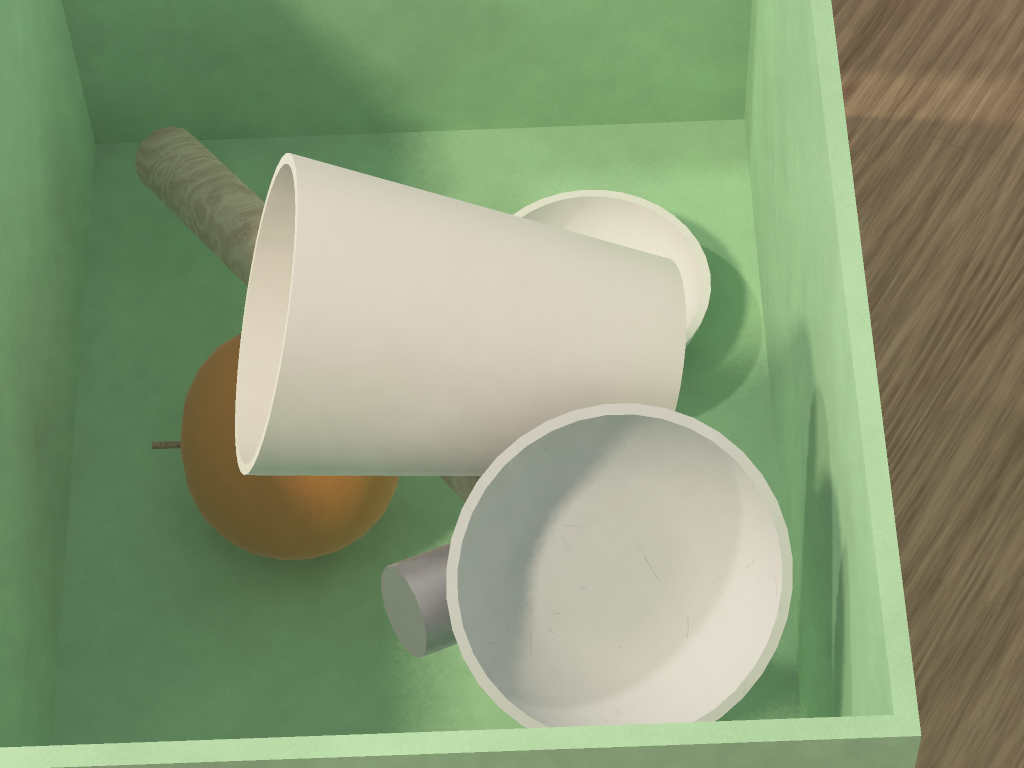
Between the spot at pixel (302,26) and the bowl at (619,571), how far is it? About 0.320 m, straight-line.
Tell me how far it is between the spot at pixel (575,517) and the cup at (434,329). It's about 0.068 m.
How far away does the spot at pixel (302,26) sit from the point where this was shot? That's 1.014 m.
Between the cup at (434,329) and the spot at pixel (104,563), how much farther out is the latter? Approximately 0.212 m.
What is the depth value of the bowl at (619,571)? Roughly 0.774 m from the viewpoint.
